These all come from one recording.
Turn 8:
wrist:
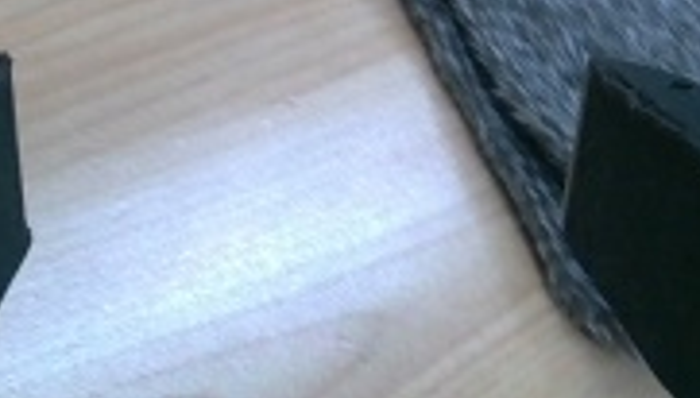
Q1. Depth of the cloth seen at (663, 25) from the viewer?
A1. 23.5 centimeters or so.

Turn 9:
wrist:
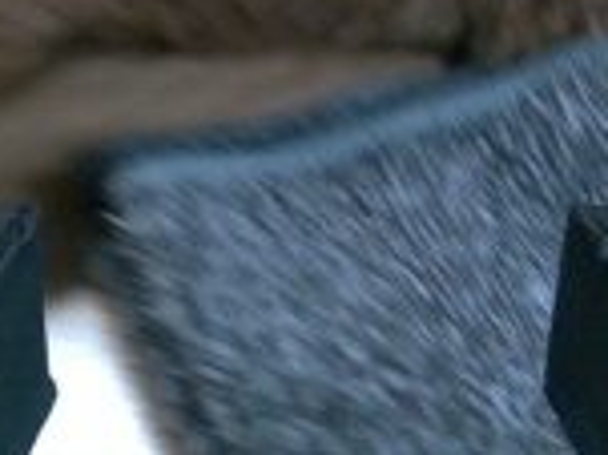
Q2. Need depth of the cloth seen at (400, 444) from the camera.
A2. Somewhere near 13.8 centimeters.

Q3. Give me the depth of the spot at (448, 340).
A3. 15.4 centimeters or so.

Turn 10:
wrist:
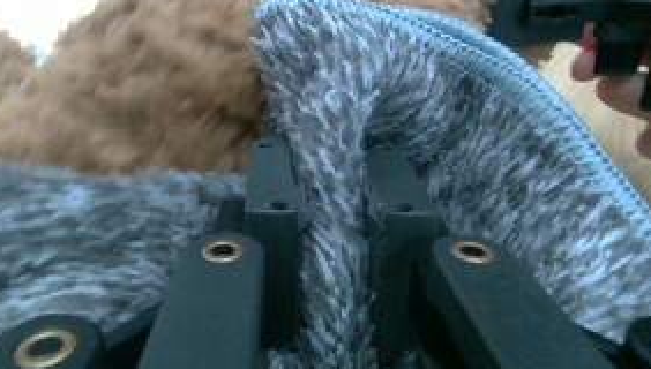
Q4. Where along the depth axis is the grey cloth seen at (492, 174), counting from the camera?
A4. It's 11.3 centimeters away.

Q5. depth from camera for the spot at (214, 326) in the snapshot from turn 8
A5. The depth is 16.2 centimeters.

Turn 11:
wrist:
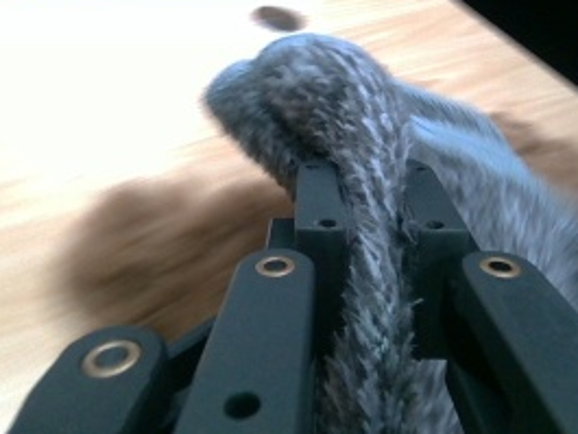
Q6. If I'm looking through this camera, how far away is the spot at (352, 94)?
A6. Estimated at 11.0 centimeters.

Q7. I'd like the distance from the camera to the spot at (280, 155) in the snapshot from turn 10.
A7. That's 9.9 centimeters.

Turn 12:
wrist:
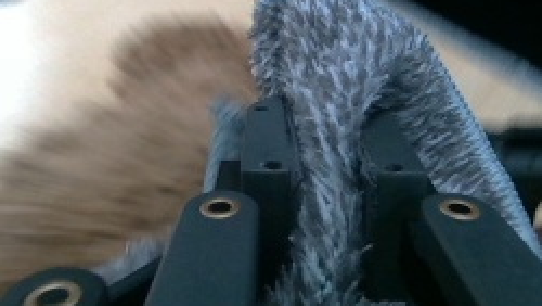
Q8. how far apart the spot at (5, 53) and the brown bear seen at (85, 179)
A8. I'd say 12.3 centimeters.

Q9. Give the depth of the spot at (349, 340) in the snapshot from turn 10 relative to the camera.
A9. Estimated at 8.5 centimeters.

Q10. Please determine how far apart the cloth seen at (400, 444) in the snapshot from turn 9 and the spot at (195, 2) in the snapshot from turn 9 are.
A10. Roughly 9.2 centimeters.

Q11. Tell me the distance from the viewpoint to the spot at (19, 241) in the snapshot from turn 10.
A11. About 8.4 centimeters from the camera.

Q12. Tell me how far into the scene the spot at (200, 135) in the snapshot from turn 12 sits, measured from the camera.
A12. Roughly 28.5 centimeters from the viewpoint.

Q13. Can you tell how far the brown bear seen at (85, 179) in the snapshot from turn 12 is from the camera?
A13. Somewhere near 25.8 centimeters.

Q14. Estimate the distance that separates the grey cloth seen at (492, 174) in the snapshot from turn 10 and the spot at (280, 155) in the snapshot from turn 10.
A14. I get 4.8 centimeters.

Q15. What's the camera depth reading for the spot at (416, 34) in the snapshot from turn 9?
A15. 21.0 centimeters.

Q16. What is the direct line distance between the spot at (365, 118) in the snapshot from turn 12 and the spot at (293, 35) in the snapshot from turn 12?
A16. Best guess: 2.7 centimeters.

